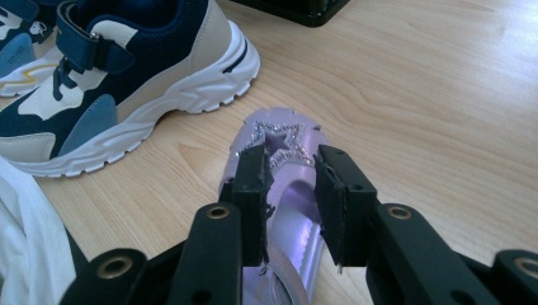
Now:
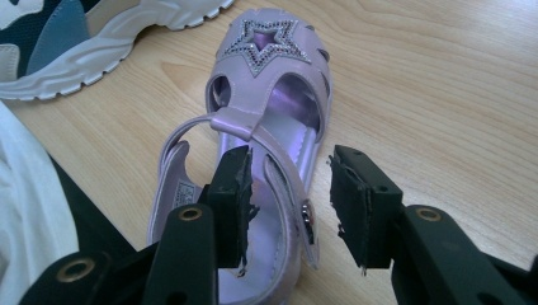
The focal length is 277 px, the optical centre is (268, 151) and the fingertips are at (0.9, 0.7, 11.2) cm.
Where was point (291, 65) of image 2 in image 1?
[298, 171]
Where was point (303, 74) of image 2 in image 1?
[309, 179]
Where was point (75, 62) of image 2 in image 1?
[102, 145]
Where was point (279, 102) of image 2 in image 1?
[287, 198]
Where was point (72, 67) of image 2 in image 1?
[99, 149]
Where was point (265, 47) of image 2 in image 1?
[275, 153]
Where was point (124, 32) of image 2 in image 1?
[148, 117]
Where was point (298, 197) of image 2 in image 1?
out of view
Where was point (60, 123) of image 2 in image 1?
[81, 200]
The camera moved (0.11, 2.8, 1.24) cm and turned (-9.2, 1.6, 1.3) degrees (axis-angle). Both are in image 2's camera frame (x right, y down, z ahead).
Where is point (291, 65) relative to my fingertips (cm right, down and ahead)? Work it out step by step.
In image 1: (298, 171)
Lens distortion: small
With the camera's turn undone = (298, 171) rotated by (9.2, -1.6, -1.3) degrees = (290, 126)
Parallax in y = 126 - 65 = 61 px
Pixels from centre = 126 - 151 = -25 px
Depth = (focal length * move down - pixels from centre * move ahead) / parallax = (277 * 2.8 - (-25) * 1.24) / 61 = (775.6 - (-31)) / 61 = 806.6 / 61 = 13.2 cm
Right of the camera = (x - centre x) * depth / focal length = (291 - 268) * 13.2 / 277 = 1.1 cm
Down from the camera = (y - centre y) * depth / focal length = (65 - 151) * 13.2 / 277 = -4.1 cm
Offset = (right, down, depth) - fingertips = (1.1, -4.1, 13.2) - (0.9, 0.7, 11.2) = (0.2, -4.8, 2.0) cm
Between the fingers? no
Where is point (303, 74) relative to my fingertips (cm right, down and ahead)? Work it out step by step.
In image 1: (309, 179)
Lens distortion: small
With the camera's turn undone = (309, 179) rotated by (9.2, -1.6, -1.3) degrees = (301, 134)
Parallax in y = 134 - 74 = 60 px
Pixels from centre = 134 - 151 = -17 px
Depth = (focal length * move down - pixels from centre * move ahead) / parallax = (277 * 2.8 - (-17) * 1.24) / 60 = (775.6 - (-21.08)) / 60 = 796.68 / 60 = 13.3 cm
Right of the camera = (x - centre x) * depth / focal length = (303 - 268) * 13.3 / 277 = 1.7 cm
Down from the camera = (y - centre y) * depth / focal length = (74 - 151) * 13.3 / 277 = -3.7 cm
Offset = (right, down, depth) - fingertips = (1.7, -3.7, 13.3) - (0.9, 0.7, 11.2) = (0.8, -4.4, 2.1) cm
Between the fingers? no
